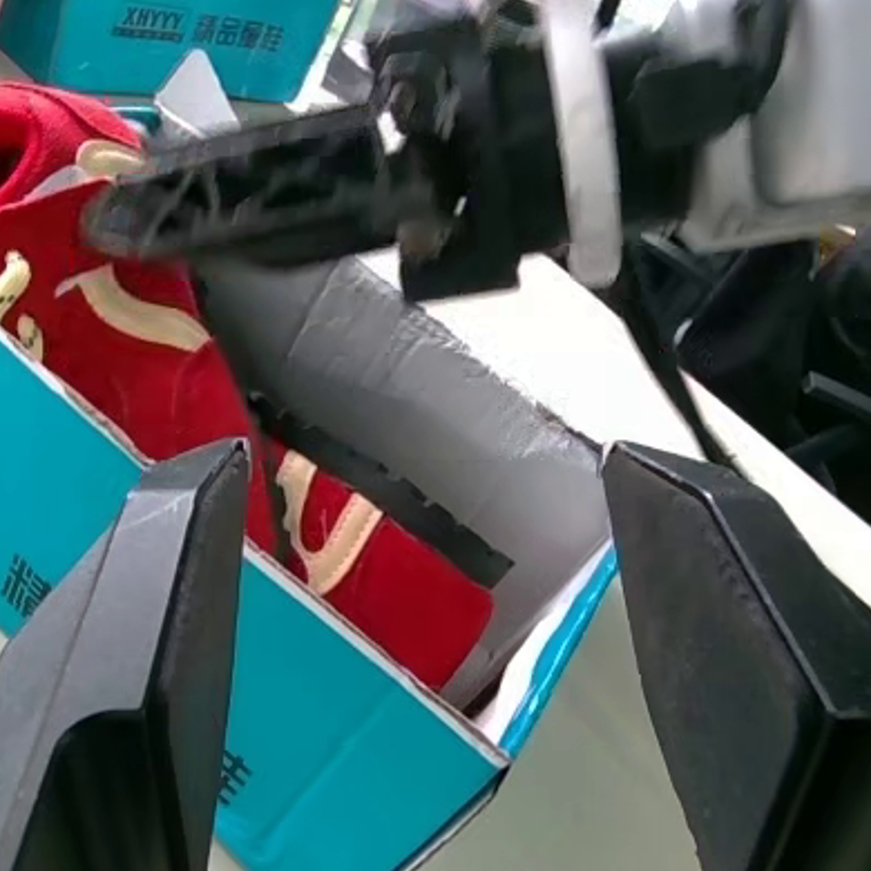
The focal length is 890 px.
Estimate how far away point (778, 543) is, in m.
0.073
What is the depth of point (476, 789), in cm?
16.0
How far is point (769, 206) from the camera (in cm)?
19.2
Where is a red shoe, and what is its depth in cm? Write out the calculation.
Pixel: (396, 590)
Edges: (284, 499), (470, 649)
Size in the image = √((470 − 284)² + (649 − 499)²) = 239 px
Physical size ≈ 6.2 cm
Distance = focal length × physical size ÷ size in the image = 890 × 6.2 ÷ 239 = 23.1 cm
